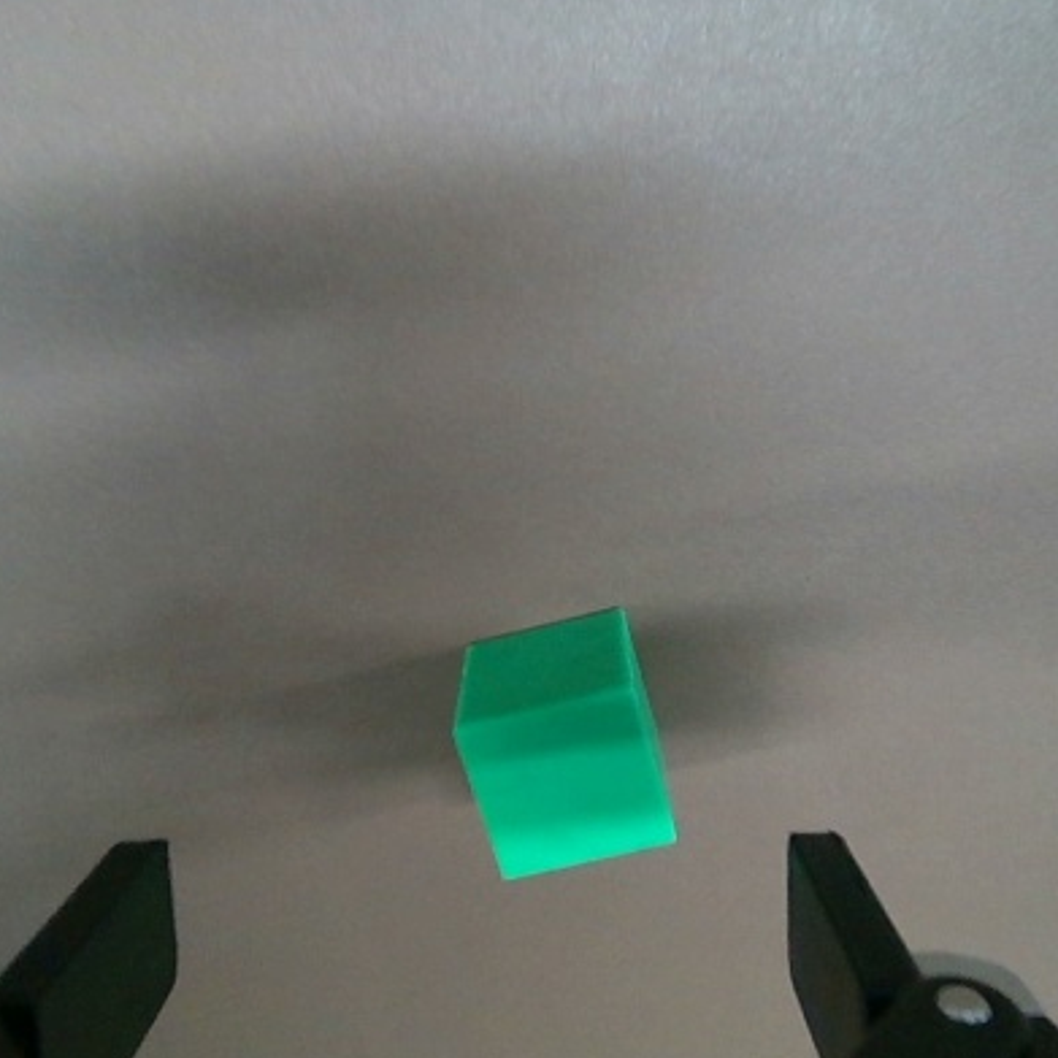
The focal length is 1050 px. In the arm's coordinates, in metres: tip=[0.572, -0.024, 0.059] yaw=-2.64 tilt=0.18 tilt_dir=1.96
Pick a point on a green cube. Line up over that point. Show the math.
Green cube: at (561, 742)
Going straight down, the gripper lands at: (492, 752)
Offset right in the image ~ 0.013 m
Offset up in the image ~ 0.002 m
Image right, in the arm's axes = (cos(yaw), sin(yaw)) = (cos(-2.64), sin(-2.64)) = (-0.877, -0.481)
Image up, in the arm's axes = (-sin(yaw), cos(yaw)) = (0.481, -0.877)
Move = offset right * image right + offset up * image up = 0.013 * (-0.877, -0.481) + 0.002 * (0.481, -0.877) = (-0.010, -0.008) m
Target = tip + move = (0.572, -0.024) + (-0.010, -0.008) = (0.562, -0.032) m
Distance to move = sqrt((-0.010)**2 + (-0.008)**2) = 0.013 m
Lined up before moving (within 0.02 m)? 0.013 < 0.02, so yes
